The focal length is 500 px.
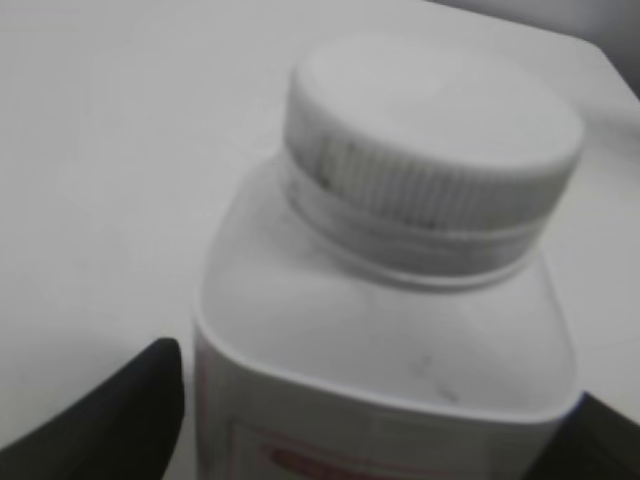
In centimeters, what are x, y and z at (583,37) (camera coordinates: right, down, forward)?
(28.7, -22.1, 54.6)

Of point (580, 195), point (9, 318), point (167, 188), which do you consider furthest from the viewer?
point (580, 195)

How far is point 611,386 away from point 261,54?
300mm

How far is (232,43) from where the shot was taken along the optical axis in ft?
1.214

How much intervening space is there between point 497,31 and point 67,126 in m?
0.435

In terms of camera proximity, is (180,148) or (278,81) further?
(278,81)

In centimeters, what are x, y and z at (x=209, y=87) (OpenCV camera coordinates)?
(-7.0, -9.7, 31.5)

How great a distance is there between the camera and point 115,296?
18.2 centimetres

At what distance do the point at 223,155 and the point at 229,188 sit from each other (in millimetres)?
28

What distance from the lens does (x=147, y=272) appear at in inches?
7.60

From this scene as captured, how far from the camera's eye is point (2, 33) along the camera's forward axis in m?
0.315

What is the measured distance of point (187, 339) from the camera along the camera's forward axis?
174 millimetres

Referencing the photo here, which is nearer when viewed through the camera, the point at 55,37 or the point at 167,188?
the point at 167,188

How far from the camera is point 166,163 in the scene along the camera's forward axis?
0.248m

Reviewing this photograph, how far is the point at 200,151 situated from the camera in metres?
0.260

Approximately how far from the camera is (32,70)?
0.946 feet

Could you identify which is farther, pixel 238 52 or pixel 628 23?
pixel 628 23

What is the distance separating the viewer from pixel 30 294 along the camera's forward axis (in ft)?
0.579

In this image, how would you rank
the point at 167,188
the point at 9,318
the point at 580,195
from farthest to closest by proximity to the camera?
the point at 580,195 → the point at 167,188 → the point at 9,318

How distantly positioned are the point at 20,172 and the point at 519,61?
1.355ft

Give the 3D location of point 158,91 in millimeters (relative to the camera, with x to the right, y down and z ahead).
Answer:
(-97, -89, 299)

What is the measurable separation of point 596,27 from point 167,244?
1.770 feet

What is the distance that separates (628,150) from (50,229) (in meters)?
0.367
